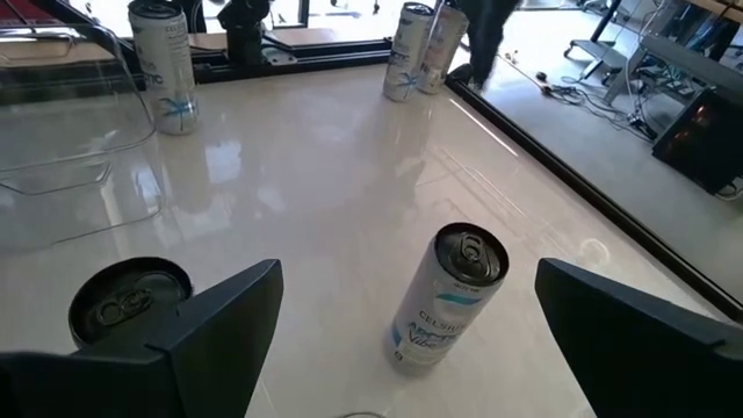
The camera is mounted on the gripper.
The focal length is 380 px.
### What move do the gripper fingers need, in their own frame, to reach the mid-table can @ (453,296)? A rough figure will do. Say it as you would aloud.
right by four centimetres / down by nine centimetres / forward by twelve centimetres

